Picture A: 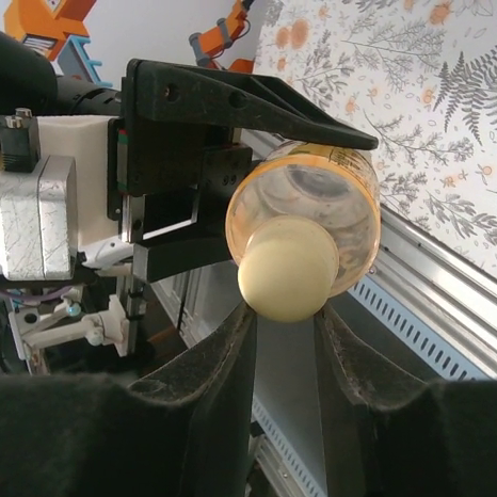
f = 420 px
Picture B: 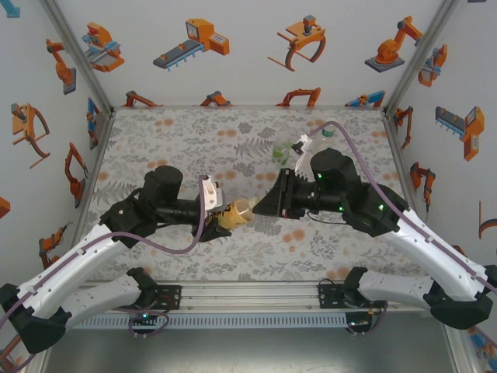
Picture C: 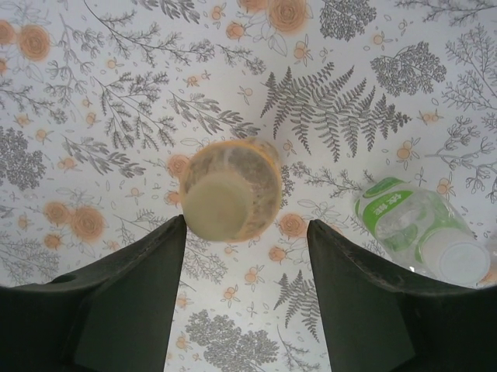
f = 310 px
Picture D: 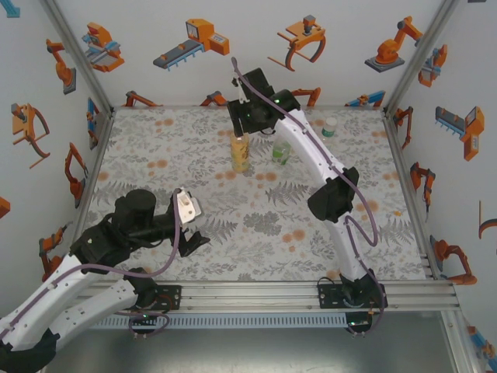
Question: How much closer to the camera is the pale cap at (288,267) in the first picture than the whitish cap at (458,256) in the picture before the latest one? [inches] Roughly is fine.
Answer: 2 inches.

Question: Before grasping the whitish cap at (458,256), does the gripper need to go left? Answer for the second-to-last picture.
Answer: Nope.

